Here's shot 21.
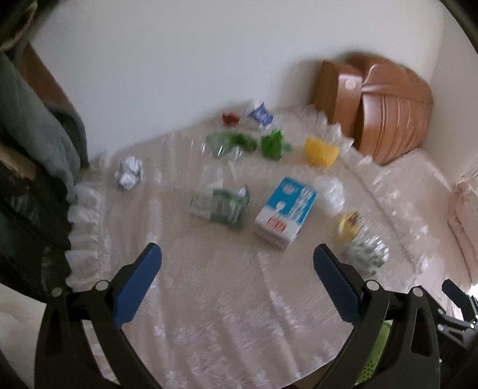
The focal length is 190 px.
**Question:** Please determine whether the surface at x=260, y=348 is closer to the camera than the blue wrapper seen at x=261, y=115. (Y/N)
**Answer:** Y

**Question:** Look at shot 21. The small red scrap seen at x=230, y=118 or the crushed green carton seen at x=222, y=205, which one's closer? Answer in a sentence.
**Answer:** Looking at the crushed green carton seen at x=222, y=205 and the small red scrap seen at x=230, y=118, what sits nearer the lens is the crushed green carton.

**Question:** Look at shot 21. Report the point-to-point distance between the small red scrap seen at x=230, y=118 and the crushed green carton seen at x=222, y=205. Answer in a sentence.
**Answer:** Measured point to point, the small red scrap seen at x=230, y=118 and the crushed green carton seen at x=222, y=205 are 26.2 cm apart.

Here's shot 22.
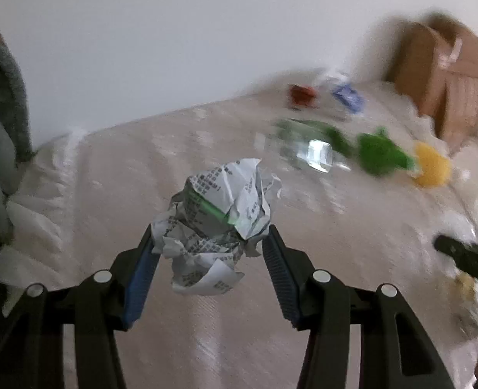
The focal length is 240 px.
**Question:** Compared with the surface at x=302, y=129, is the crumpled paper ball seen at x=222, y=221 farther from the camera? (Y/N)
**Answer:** N

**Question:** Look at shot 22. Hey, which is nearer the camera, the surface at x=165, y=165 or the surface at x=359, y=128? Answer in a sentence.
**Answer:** Between the surface at x=165, y=165 and the surface at x=359, y=128, the one more in the foreground is the surface at x=165, y=165.

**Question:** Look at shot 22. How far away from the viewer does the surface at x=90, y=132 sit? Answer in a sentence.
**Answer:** In camera coordinates, the surface at x=90, y=132 has a depth of 29.0 cm.

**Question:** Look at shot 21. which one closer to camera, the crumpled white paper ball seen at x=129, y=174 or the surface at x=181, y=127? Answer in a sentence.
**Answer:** Of the two, the crumpled white paper ball seen at x=129, y=174 and the surface at x=181, y=127, the one nearest the camera is the crumpled white paper ball seen at x=129, y=174.

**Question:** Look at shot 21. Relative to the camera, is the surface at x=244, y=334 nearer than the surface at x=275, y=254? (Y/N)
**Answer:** Y

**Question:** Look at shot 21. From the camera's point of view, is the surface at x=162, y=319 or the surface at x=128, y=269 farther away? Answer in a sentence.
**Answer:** Between the surface at x=162, y=319 and the surface at x=128, y=269, the one that lies farther from the camera is the surface at x=162, y=319.

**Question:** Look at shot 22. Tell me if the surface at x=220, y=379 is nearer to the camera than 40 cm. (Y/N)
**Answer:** Y

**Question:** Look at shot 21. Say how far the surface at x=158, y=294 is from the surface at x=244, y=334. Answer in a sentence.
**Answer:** Between the surface at x=158, y=294 and the surface at x=244, y=334, the distance is 14.0 cm.

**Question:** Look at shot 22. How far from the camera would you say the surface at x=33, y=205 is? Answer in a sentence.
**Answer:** The depth of the surface at x=33, y=205 is 22.4 cm.

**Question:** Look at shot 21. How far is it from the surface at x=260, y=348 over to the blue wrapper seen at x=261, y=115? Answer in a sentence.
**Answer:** The actual distance between the surface at x=260, y=348 and the blue wrapper seen at x=261, y=115 is close to 48.4 cm.

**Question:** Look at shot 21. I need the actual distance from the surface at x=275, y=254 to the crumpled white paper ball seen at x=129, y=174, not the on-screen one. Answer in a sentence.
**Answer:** The direct distance between the surface at x=275, y=254 and the crumpled white paper ball seen at x=129, y=174 works out to 31.5 cm.

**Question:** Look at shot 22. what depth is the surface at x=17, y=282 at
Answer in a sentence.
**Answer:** Seen from the camera, the surface at x=17, y=282 lies at a depth of 16.1 cm.

